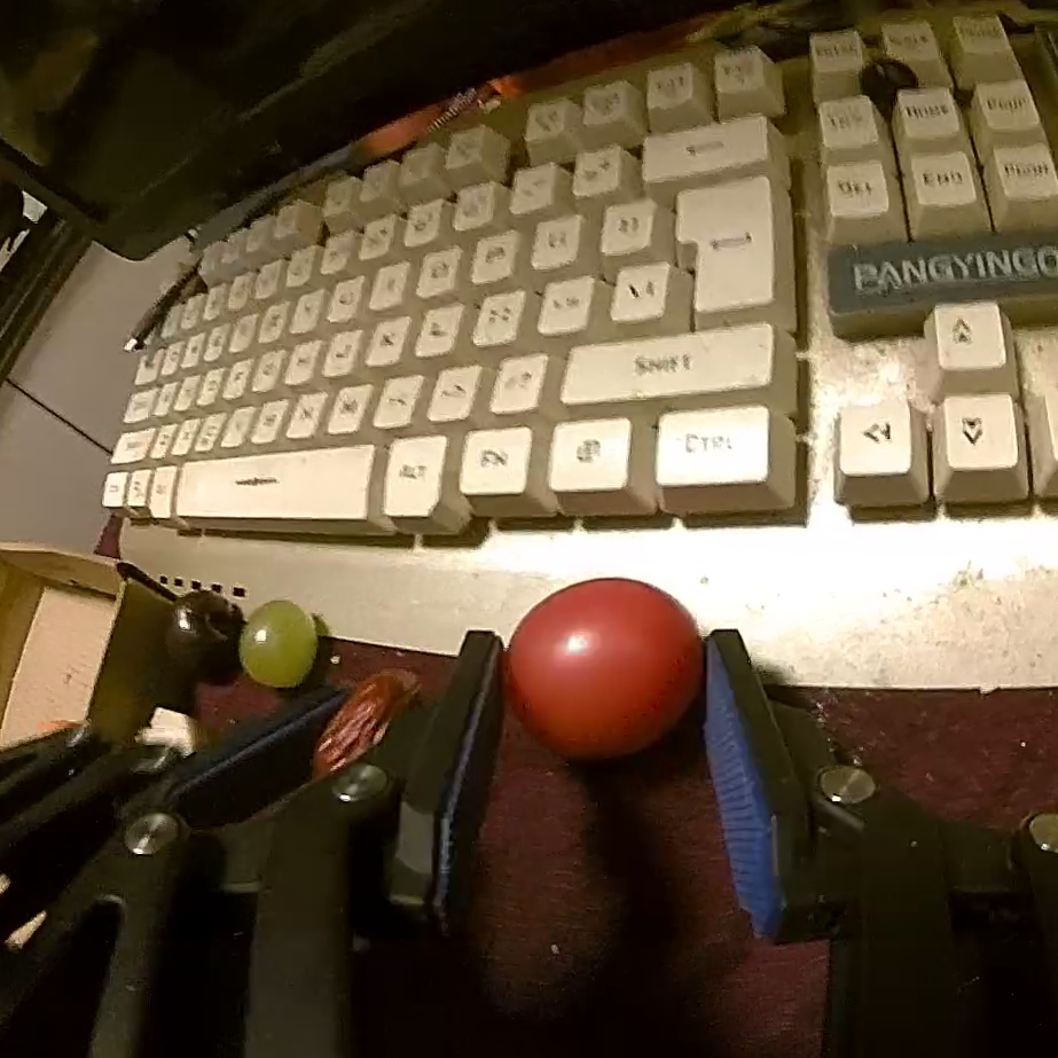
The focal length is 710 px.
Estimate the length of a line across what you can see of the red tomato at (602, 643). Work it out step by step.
True size ~ 3.0 cm
Edge pixels: (595, 579), (615, 758)
Size in pixels = sqrt((615 - 595)**2 + (758 - 579)**2) = 180 px
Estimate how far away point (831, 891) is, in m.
0.062
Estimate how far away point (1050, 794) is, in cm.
9.1
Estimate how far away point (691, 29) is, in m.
0.188
